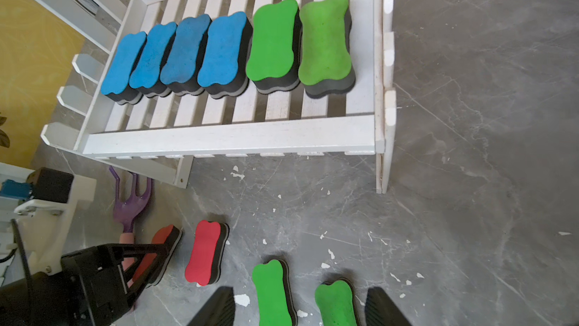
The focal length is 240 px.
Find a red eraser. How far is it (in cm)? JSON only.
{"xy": [202, 272], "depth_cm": 29.4}
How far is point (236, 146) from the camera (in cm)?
18.0
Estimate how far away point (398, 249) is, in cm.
25.4
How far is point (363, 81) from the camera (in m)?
0.173
